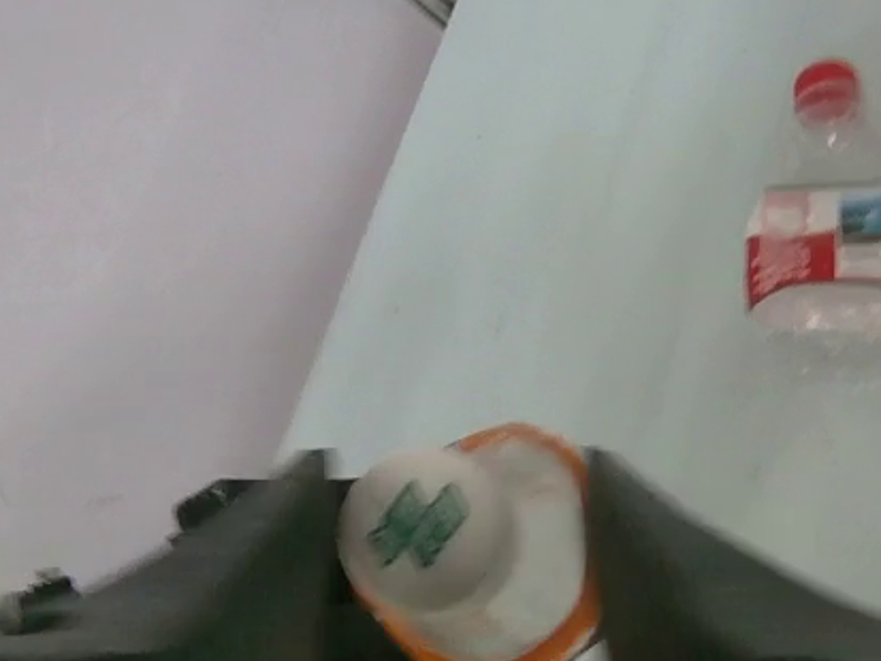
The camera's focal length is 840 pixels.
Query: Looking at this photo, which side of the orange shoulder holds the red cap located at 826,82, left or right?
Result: Right.
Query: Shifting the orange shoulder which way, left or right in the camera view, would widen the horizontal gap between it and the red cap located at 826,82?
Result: Left.
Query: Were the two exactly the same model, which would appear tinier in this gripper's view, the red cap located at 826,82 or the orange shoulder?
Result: The red cap.
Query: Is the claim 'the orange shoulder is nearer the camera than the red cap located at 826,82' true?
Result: Yes.
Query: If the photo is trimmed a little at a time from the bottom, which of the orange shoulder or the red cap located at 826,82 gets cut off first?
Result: The orange shoulder.
